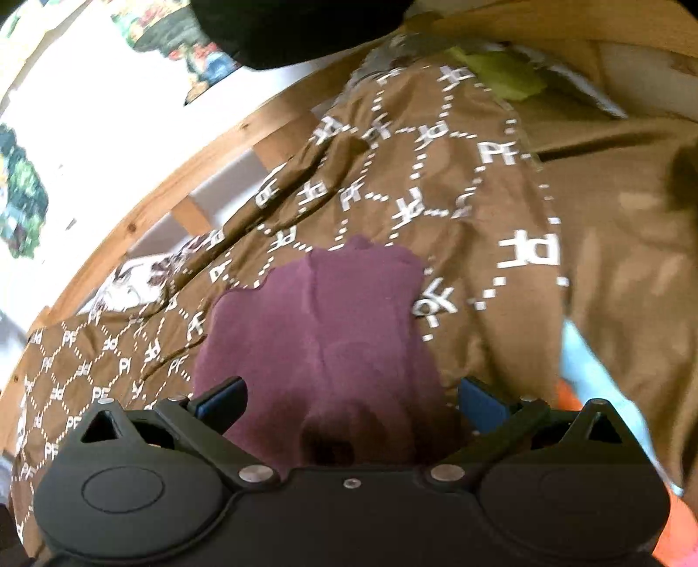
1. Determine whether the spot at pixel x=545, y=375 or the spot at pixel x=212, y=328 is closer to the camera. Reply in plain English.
The spot at pixel x=545, y=375, it seems.
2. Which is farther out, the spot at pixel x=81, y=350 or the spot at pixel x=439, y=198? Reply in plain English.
The spot at pixel x=81, y=350 is more distant.
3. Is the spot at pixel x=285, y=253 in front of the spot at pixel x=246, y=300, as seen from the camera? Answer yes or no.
No
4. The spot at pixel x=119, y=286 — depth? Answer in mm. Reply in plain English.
That's 519 mm.
